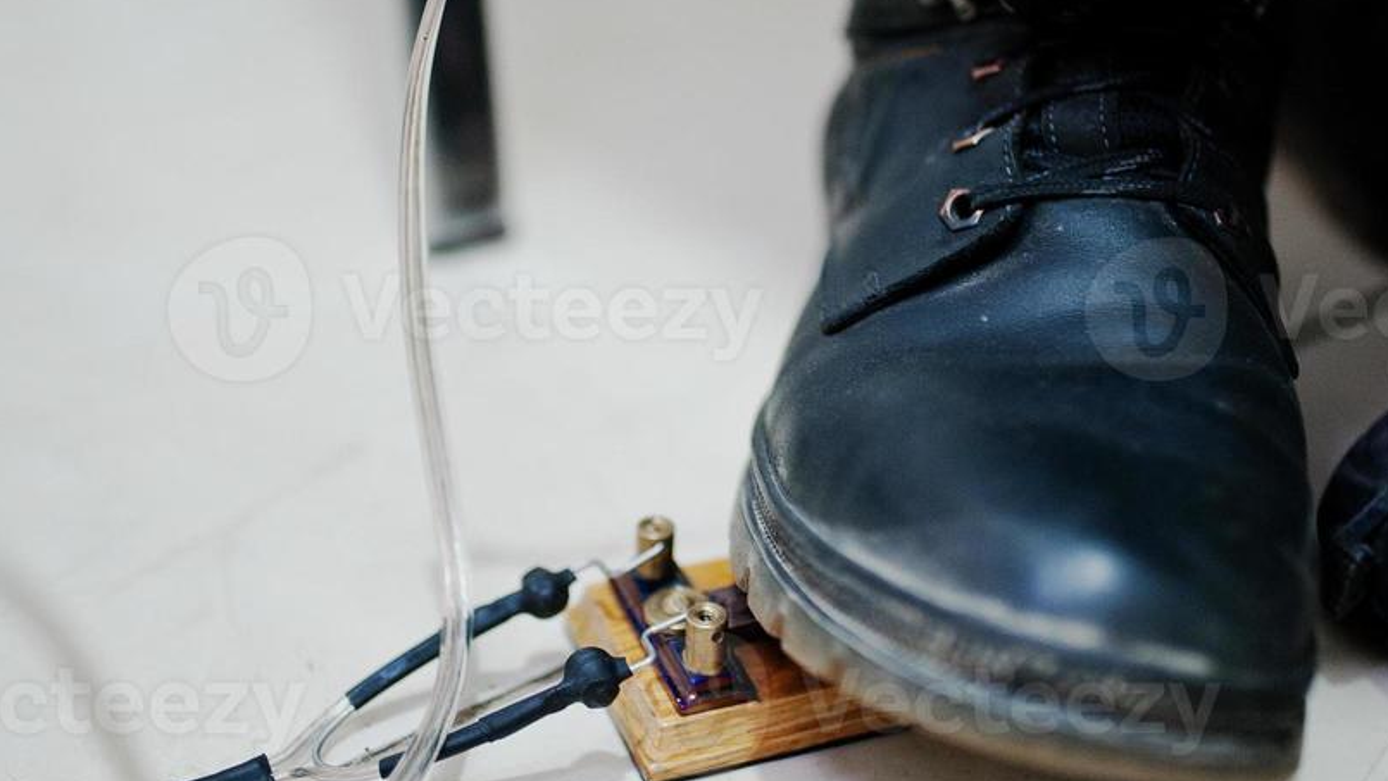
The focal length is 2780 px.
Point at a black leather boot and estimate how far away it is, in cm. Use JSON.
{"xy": [1047, 318], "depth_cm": 54.8}
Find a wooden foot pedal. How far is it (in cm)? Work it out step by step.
Location: (704, 671)
Endpoints: (595, 585), (811, 750)
Apparent size = √((811 - 595)² + (750 - 585)²) = 272 px
True size ≈ 5.6 cm
Depth = focal length × true size / apparent size = 2780 × 5.6 / 272 = 57.2 cm
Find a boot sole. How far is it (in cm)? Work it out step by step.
Location: (966, 702)
Endpoints: (731, 574), (1285, 778)
Apparent size = √((1285 - 731)² + (778 - 574)²) = 590 px
True size ≈ 10.6 cm
Depth = focal length × true size / apparent size = 2780 × 10.6 / 590 = 49.9 cm
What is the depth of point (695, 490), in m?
0.65
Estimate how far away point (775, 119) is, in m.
0.82
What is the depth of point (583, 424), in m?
0.68
